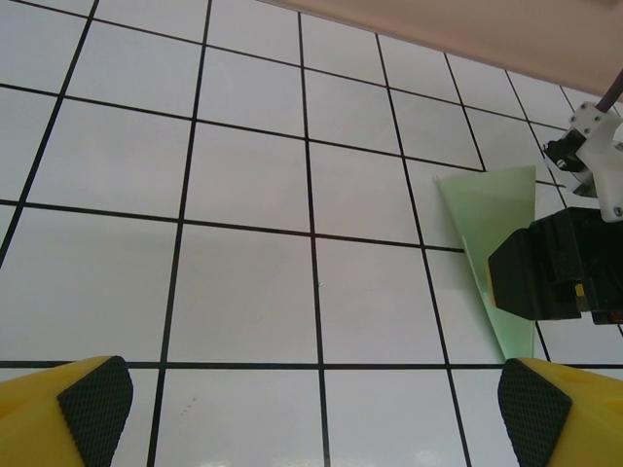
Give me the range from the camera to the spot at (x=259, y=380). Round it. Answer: Close to 24 cm.
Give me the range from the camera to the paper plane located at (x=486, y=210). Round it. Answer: Close to 37 cm.
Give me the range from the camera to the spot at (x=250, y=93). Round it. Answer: Close to 36 cm.
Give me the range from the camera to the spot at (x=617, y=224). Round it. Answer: Close to 22 cm.
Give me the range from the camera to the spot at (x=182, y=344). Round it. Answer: Close to 24 cm.
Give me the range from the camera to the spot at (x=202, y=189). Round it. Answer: Close to 29 cm.
